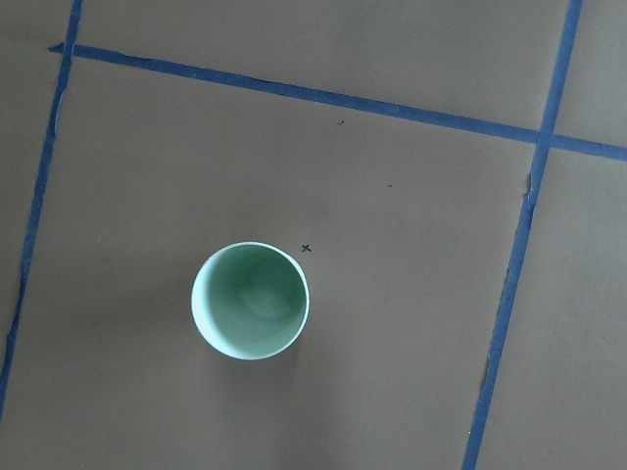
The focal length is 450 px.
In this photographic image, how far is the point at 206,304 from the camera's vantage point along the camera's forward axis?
311 millimetres

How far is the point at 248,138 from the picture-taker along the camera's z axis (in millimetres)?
373

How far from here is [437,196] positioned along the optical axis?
361 mm

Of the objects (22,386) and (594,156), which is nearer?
(594,156)

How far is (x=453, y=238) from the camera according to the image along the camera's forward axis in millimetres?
361

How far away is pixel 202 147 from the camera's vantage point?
37.6cm

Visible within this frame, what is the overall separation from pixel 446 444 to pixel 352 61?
317 mm

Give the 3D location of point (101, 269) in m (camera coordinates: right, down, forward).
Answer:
(-0.181, 0.031, 0.385)

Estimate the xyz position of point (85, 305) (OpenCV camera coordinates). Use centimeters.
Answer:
(-19.5, 6.1, 38.6)

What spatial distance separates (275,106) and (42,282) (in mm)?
250

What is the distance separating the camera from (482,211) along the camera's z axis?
0.359 m

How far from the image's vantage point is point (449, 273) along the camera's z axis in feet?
1.186

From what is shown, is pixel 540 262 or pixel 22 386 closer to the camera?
pixel 540 262

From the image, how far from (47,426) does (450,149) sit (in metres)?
0.413

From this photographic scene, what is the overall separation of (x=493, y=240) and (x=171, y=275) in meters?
0.263

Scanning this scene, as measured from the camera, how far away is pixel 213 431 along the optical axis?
378 mm

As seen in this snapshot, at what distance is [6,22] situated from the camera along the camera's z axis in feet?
1.276

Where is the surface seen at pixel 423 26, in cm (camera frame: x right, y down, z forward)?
(8.7, -16.5, 36.0)

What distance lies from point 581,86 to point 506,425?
273mm

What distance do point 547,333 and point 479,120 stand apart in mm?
176
